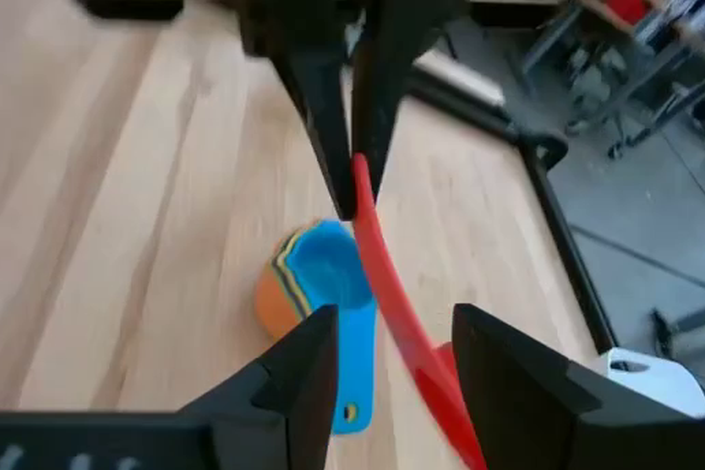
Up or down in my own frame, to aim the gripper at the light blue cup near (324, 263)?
down
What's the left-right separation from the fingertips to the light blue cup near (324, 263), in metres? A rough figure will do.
left: 0.03 m
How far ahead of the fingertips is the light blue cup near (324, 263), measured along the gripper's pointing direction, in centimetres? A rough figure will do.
about 20 cm
